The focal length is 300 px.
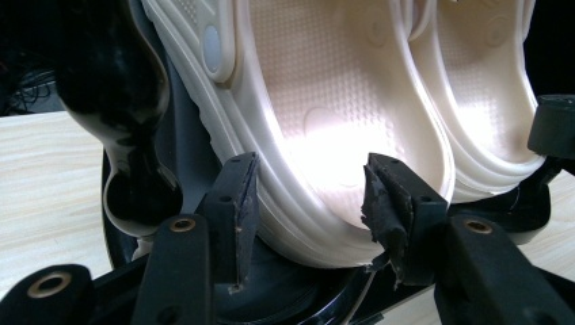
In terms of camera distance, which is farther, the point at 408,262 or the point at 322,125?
the point at 322,125

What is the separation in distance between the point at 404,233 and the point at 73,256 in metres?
0.261

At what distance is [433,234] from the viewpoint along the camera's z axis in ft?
0.244

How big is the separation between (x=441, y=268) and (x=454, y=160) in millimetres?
97

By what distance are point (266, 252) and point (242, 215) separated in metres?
0.061

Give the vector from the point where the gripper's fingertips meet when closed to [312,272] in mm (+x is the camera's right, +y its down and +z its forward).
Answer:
(2, 42, 19)

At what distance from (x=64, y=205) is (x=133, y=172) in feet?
0.900

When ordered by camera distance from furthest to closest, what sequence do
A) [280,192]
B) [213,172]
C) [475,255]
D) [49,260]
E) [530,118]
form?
[49,260] > [530,118] > [213,172] > [280,192] > [475,255]

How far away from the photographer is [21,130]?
331 millimetres

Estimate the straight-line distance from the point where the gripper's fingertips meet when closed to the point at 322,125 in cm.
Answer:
5.4

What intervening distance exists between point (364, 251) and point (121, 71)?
0.095 metres

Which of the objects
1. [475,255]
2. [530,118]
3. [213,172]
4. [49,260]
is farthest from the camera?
[49,260]

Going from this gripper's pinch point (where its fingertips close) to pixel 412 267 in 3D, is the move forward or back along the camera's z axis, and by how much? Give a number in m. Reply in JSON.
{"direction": "back", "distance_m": 0.038}

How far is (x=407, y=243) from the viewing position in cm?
7.5

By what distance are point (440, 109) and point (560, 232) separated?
30.6cm

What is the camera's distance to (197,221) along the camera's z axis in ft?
0.221

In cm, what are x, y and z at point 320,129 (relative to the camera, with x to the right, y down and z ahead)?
(1.8, -1.8, 15.8)

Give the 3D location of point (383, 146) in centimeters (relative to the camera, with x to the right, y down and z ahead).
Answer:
(5.0, -0.8, 15.5)

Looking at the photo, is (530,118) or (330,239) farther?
(530,118)

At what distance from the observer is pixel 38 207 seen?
0.261 meters

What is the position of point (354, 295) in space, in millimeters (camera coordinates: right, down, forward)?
(30, 59, 131)

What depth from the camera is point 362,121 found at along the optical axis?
0.159 metres

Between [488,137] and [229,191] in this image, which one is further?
[488,137]

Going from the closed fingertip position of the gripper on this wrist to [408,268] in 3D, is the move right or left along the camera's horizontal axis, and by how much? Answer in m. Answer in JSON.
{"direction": "right", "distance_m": 0.022}

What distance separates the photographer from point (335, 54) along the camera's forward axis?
0.535ft

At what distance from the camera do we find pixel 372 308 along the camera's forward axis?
225mm

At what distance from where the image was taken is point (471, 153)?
0.149 metres
